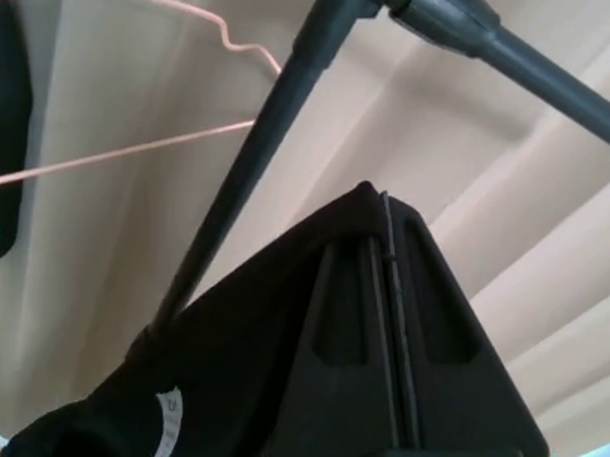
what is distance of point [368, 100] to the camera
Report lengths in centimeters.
57.5
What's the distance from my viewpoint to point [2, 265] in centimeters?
71.3
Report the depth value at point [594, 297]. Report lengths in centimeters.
70.2
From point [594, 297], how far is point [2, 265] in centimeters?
86.9
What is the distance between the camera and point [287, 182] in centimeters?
64.6
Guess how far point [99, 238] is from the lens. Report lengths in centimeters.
70.2
